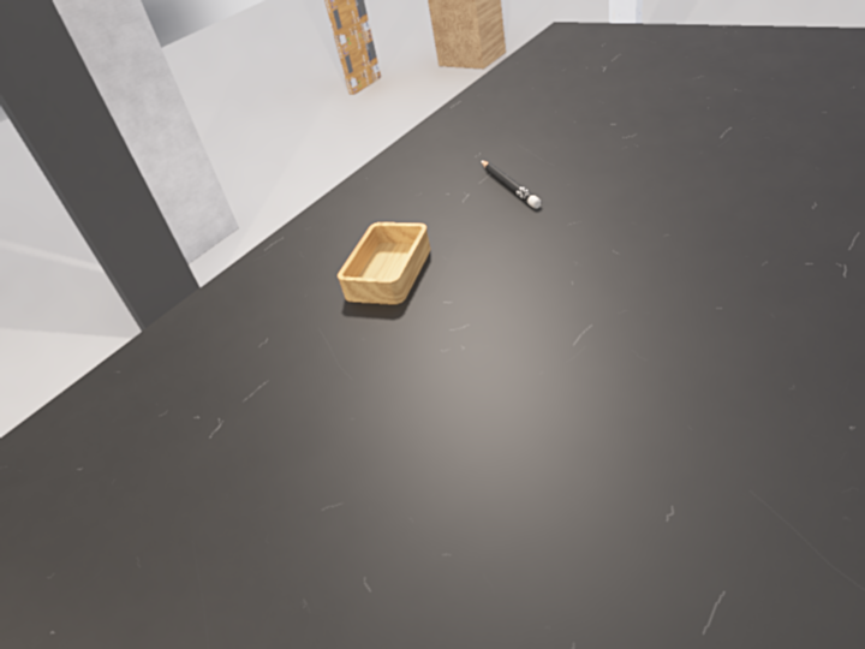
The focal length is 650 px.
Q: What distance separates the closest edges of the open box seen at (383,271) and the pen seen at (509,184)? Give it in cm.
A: 9.1
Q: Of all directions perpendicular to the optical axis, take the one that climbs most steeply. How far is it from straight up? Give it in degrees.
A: 40
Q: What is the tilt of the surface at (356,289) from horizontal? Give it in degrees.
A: 90
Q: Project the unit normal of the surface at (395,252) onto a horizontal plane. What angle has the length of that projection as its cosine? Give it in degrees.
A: 90
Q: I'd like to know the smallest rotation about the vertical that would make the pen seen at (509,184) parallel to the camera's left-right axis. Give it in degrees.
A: 66
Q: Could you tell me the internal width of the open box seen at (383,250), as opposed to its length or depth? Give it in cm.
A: 4.2
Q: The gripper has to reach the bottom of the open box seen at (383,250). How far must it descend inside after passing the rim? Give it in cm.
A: 1.7
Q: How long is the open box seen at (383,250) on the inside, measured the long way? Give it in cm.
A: 6.8
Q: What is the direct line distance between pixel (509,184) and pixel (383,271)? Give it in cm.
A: 14.3
